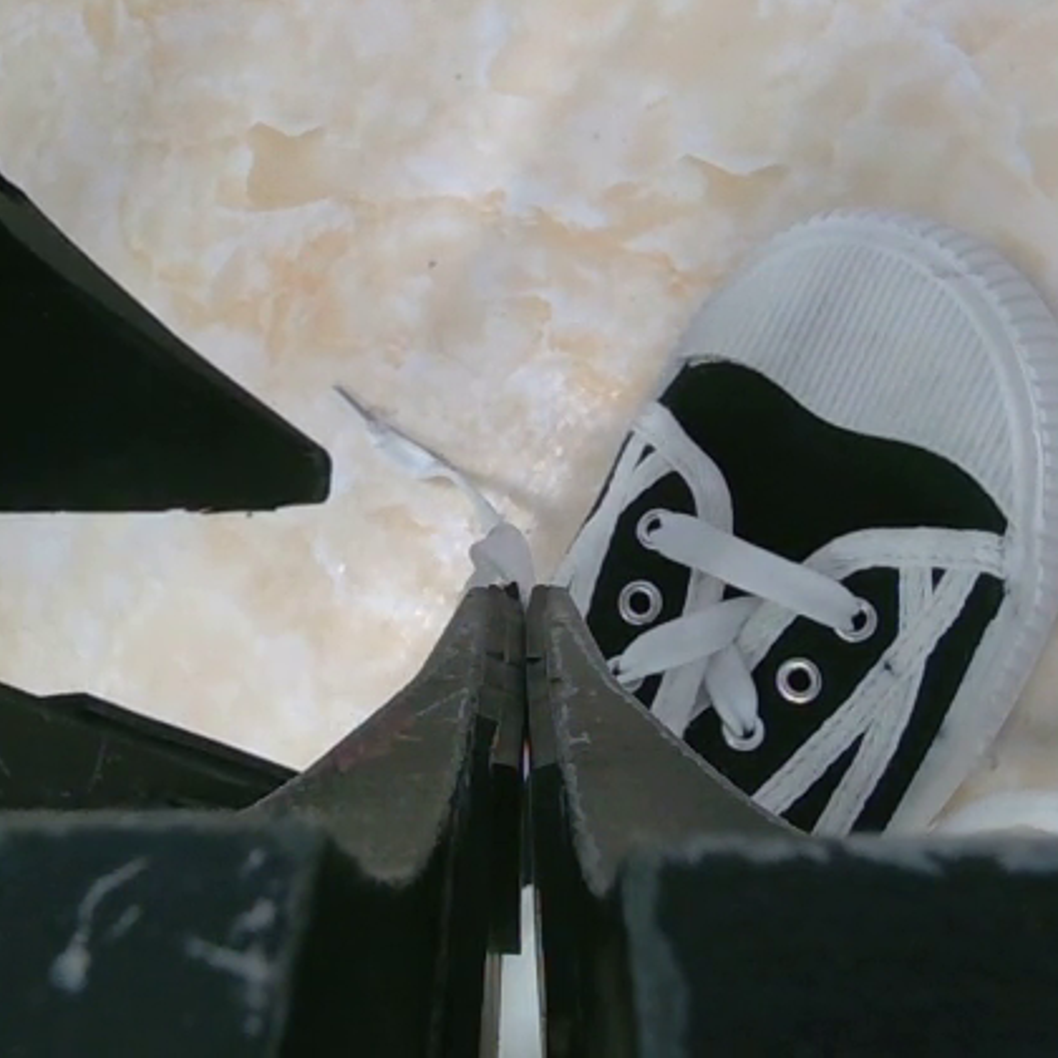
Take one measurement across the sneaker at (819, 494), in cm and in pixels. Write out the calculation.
Physical size ≈ 9.1 cm
Edges: (656, 401), (1050, 626)
Apparent size = sqrt((1050 - 656)^2 + (626 - 401)^2) = 454 px
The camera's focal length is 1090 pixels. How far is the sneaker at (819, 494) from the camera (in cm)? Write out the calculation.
Distance from the camera = focal length * physical size / apparent size = 1090 * 9.1 / 454 = 21.8 cm
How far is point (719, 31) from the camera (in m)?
0.289
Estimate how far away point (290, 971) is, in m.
0.033
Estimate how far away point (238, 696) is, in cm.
32.2
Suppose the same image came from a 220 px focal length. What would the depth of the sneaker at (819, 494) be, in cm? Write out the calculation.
Distance from the camera = focal length * physical size / apparent size = 220 * 9.1 / 454 = 4.4 cm
